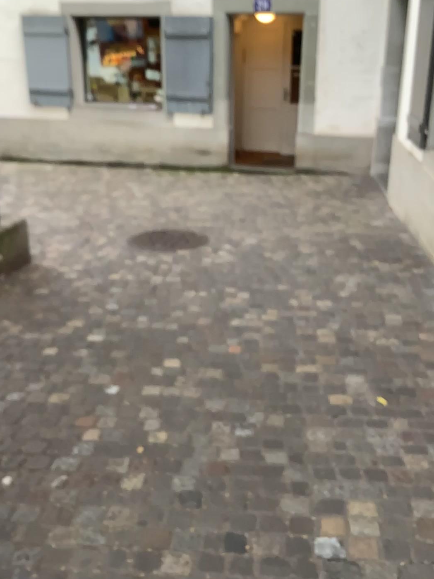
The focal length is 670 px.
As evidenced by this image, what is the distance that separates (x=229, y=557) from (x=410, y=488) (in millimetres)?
729

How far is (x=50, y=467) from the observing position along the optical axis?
2678 millimetres

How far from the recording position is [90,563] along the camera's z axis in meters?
2.17

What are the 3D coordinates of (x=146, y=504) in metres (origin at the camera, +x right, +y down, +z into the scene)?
(-0.25, 0.76, 2.44)

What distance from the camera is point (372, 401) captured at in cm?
310

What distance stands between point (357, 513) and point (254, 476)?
41cm

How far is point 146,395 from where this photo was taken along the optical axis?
323 centimetres

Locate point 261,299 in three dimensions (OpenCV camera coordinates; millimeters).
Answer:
(292, 65, 4484)

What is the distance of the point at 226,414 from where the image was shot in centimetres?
305

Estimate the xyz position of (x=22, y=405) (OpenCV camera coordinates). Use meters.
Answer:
(-0.92, 0.54, 3.16)

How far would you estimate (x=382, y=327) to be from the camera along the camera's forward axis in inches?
156

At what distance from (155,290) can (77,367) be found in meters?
1.28

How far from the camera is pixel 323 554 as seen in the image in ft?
7.15

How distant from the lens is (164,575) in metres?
2.12

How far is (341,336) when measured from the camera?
3.85m
